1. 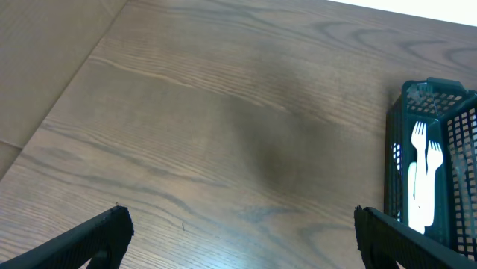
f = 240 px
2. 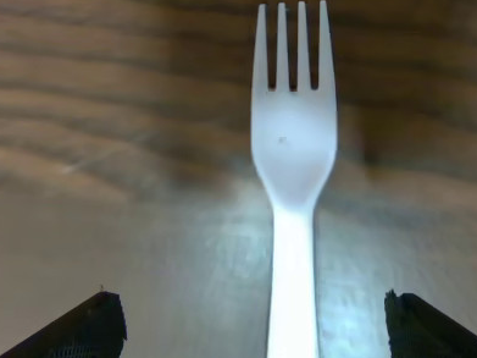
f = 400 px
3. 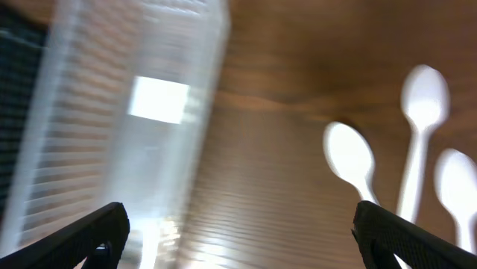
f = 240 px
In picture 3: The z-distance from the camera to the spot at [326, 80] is 249 mm.
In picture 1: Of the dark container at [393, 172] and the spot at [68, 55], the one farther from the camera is the spot at [68, 55].
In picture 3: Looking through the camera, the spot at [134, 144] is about 272 mm away.
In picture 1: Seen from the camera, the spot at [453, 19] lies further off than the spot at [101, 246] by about 485 mm.
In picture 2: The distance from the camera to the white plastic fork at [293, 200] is 122 mm.
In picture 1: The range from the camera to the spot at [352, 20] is 584 mm.
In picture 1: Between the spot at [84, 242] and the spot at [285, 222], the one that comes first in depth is the spot at [84, 242].
